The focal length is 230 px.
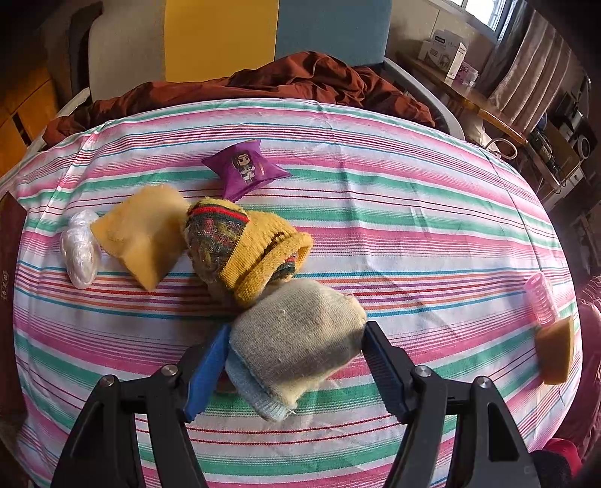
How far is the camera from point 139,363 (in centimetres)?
11.3

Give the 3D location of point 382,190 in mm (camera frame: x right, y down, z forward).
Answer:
(83, -68, 201)

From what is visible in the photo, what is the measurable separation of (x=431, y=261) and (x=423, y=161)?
0.144 metres

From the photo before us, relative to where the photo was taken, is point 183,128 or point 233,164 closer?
point 233,164

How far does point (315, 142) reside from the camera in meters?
0.220

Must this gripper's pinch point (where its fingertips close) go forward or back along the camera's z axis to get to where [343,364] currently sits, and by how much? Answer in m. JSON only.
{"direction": "back", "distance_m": 0.023}

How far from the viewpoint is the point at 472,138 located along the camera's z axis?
581 mm

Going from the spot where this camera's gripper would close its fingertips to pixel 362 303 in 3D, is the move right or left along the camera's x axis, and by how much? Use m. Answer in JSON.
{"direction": "right", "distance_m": 0.044}

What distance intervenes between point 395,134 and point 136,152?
1.049 feet

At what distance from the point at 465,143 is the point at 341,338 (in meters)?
0.424

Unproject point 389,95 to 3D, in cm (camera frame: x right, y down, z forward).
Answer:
(21.1, -37.4, 38.6)

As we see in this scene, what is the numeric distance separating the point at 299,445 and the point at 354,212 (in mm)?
175

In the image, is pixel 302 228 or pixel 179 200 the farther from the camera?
pixel 302 228

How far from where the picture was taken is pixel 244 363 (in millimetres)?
99

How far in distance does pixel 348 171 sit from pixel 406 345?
6.32 inches

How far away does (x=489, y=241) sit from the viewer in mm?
196

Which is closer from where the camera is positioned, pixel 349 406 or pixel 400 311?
pixel 349 406

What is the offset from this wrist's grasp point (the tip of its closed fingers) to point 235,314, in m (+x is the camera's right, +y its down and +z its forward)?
(-0.039, -0.004, 0.008)

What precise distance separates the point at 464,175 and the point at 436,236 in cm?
15.2

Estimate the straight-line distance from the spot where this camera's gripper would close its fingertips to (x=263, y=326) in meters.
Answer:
0.029

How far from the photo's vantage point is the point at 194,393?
65 mm

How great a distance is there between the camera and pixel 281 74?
1.043 ft

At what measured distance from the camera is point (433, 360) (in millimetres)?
136

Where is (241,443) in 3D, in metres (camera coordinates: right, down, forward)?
(-0.032, 0.106, 0.102)

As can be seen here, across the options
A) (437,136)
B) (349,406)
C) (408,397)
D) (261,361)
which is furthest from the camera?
(437,136)

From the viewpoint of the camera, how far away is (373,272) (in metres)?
0.162

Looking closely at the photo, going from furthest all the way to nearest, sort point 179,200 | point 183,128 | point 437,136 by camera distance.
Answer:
point 437,136
point 183,128
point 179,200
